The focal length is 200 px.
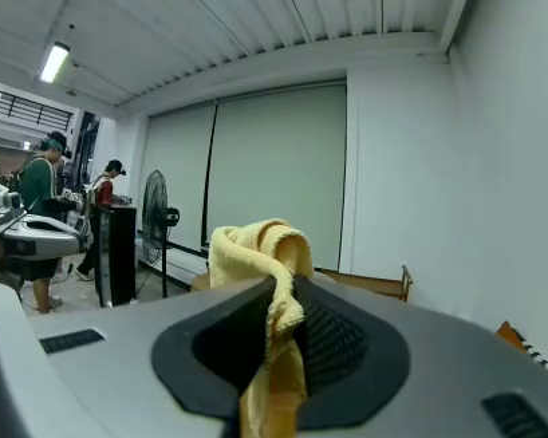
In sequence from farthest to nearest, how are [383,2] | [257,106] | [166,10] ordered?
[257,106]
[166,10]
[383,2]

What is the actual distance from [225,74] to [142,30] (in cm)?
113.0

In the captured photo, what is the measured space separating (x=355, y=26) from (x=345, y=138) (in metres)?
1.157

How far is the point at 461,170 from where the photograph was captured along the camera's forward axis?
4.076 ft

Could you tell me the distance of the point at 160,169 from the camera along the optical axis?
3.045 metres

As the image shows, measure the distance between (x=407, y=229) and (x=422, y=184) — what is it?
0.404 metres

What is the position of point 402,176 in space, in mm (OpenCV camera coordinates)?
(1083, -329, 1470)

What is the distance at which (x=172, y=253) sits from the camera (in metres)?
2.750

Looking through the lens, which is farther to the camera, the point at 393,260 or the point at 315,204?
the point at 315,204

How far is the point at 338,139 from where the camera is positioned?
1.852 meters

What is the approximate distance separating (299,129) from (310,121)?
0.485 ft

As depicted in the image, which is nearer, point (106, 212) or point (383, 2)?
point (383, 2)

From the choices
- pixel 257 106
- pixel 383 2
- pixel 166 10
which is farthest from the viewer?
pixel 257 106

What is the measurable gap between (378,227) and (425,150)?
2.560 feet

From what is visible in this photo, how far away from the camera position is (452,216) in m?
1.312

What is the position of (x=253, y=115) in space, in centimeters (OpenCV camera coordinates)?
(-26.9, -126.1, 226.7)

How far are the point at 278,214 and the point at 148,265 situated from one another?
7.320 feet

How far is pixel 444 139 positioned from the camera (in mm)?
1280

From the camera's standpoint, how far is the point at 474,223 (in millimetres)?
1160

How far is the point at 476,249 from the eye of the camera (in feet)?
3.753

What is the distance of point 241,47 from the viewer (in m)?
1.758

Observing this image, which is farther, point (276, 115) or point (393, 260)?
point (276, 115)

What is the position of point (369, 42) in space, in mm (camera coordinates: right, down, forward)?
(923, -1703, 1359)
